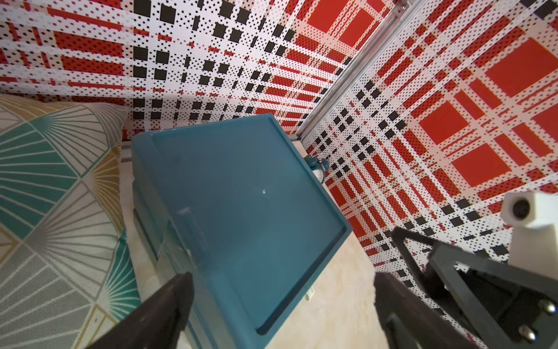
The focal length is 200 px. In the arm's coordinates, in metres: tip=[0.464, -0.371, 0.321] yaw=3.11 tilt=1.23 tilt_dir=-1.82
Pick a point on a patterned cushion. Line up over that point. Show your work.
Patterned cushion: at (68, 288)
Going straight down, the gripper lands at: (226, 307)
Gap right in the image ≈ -0.116 m
Gap up in the image ≈ 0.015 m
Image right, in the arm's axes = (cos(yaw), sin(yaw)) = (cos(3.11), sin(3.11)) = (-1.000, 0.032)
Image up, in the arm's axes = (-sin(yaw), cos(yaw)) = (-0.032, -1.000)
Move = gap right * image right + gap up * image up = -0.116 * (-1.000, 0.032) + 0.015 * (-0.032, -1.000) = (0.116, -0.019) m
Target = tip + move = (0.464, -0.371) + (0.116, -0.019) = (0.580, -0.390) m
Distance to move = sqrt(0.116^2 + (-0.019)^2) = 0.118 m
Already lined up (within 0.02 m)? 0.118 >= 0.02, so no
